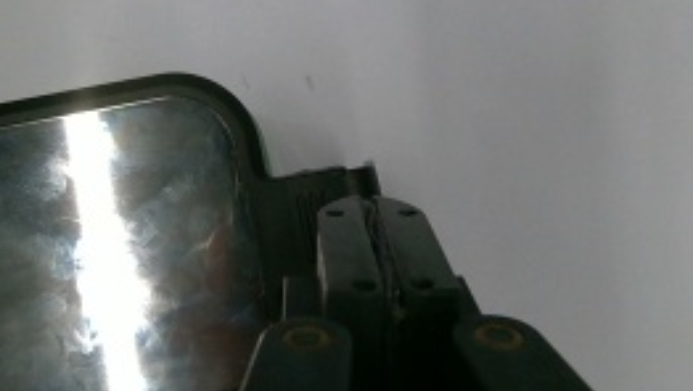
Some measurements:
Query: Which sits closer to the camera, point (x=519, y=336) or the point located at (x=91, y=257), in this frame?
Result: point (x=519, y=336)
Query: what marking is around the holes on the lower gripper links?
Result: brownish rings
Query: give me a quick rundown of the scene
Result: A dark gripper comes in from the bottom with its jaws close together, next to a short tab on a black-rimmed object. That object has rounded corners and a shiny, reflective face, and it runs off the left side. The background is a plain pale grey surface.
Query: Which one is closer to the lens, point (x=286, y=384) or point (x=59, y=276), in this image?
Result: point (x=286, y=384)
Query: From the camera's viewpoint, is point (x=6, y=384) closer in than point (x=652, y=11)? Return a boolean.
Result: true
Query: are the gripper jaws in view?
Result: Yes, at the bottom.
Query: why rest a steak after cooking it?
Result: Resting lets the juices settle so less runs out when you cut it.
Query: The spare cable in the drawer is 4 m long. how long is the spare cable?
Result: 4 m
